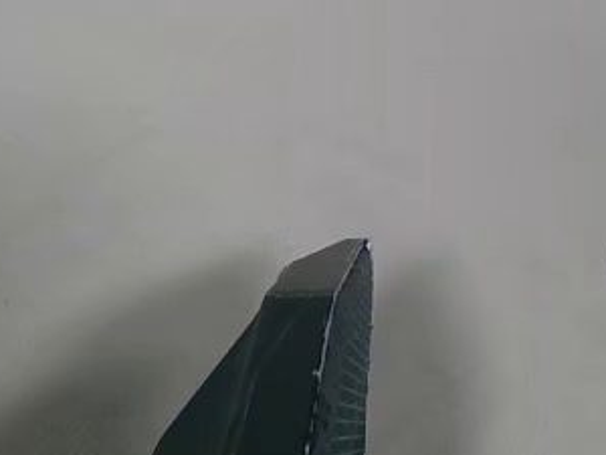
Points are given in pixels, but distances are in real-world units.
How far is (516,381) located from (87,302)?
0.064m

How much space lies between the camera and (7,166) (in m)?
0.132

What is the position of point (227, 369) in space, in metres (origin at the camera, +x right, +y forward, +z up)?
(-0.007, 0.076, -0.013)

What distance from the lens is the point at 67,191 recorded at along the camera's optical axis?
0.131 meters

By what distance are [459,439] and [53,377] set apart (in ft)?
0.183

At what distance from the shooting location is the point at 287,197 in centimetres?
13.6

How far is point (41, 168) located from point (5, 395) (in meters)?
0.039

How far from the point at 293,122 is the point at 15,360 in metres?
0.063

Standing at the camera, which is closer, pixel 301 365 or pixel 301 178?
pixel 301 365

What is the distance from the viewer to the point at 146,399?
0.363 ft

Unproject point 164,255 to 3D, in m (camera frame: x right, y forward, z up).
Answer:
(-0.020, 0.125, -0.004)

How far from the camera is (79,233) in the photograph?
0.125 meters

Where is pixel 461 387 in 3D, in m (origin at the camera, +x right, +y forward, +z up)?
(0.024, 0.118, -0.024)

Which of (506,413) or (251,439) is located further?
(506,413)

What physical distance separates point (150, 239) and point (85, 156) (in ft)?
0.067

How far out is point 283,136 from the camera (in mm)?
145

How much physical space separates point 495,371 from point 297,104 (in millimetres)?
62

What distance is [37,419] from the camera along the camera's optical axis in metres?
0.107

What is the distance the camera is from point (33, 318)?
4.56 inches

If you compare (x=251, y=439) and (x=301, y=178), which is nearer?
(x=251, y=439)

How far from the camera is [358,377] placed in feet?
0.333
